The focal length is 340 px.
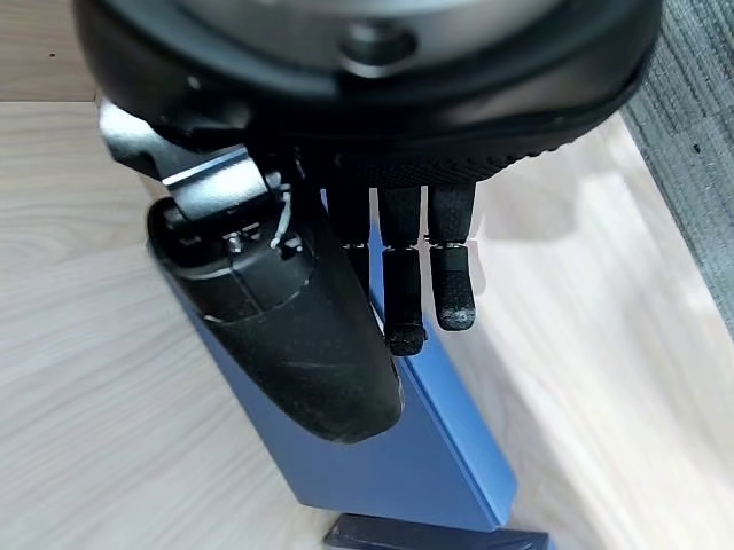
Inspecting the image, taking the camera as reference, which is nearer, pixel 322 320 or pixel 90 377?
pixel 322 320

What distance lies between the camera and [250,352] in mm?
68

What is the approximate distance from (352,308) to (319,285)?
0.012 m

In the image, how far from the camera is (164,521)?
28.0cm

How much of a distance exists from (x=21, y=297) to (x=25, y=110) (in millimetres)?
174

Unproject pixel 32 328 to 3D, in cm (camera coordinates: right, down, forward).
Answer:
(-25.8, 3.3, 27.0)

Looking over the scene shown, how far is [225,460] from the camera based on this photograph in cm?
32.0

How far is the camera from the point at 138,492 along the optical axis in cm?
27.6

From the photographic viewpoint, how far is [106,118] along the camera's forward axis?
0.172 ft

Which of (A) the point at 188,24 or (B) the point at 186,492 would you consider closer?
(A) the point at 188,24

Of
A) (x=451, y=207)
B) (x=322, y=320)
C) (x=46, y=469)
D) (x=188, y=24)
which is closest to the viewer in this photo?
(x=188, y=24)

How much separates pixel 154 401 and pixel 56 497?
8.5 cm

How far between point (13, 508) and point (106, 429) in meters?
0.068

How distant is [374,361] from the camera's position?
83 millimetres

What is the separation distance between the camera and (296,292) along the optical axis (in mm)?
63

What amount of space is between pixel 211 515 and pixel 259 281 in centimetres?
33.2

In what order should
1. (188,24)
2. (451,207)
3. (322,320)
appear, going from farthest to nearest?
(451,207), (322,320), (188,24)

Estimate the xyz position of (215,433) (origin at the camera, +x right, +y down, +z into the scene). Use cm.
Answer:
(-13.8, 13.7, 32.2)

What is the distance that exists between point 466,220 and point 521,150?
70 millimetres

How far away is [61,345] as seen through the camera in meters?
0.278

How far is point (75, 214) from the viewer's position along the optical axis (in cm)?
31.4

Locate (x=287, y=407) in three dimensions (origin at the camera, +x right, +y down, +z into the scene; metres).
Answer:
(-0.018, 0.028, 0.080)

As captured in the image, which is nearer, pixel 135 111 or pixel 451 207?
pixel 135 111
